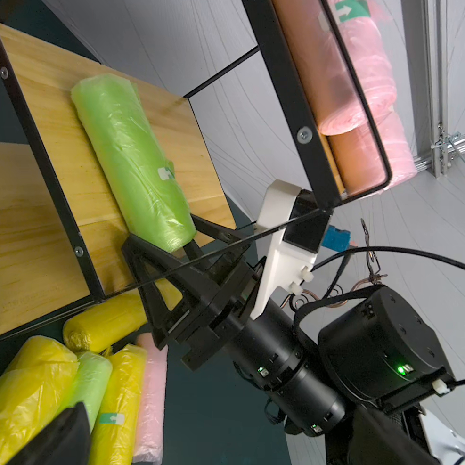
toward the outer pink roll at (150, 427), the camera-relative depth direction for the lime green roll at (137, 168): farther
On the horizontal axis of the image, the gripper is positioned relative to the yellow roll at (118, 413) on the right.
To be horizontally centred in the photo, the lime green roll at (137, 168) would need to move right.
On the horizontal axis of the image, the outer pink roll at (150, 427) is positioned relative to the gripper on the left.
